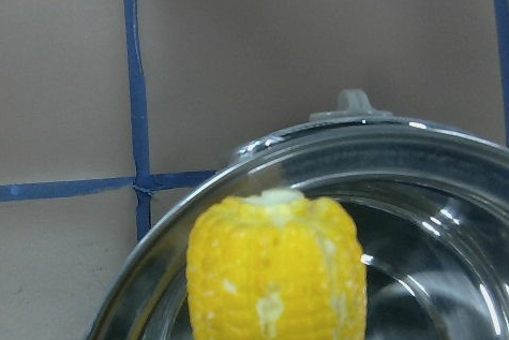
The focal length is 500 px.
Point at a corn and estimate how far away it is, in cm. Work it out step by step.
Position in the image: (274, 269)
Endpoints: (192, 325), (364, 325)
Size in pixels = 364 - 192 = 172 px
True size ≈ 5.2 cm
Depth = focal length × true size / size in pixels = 500 × 5.2 / 172 = 15.1 cm
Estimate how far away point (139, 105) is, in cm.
31.0
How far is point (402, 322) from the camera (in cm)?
27.9
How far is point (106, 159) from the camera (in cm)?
30.9
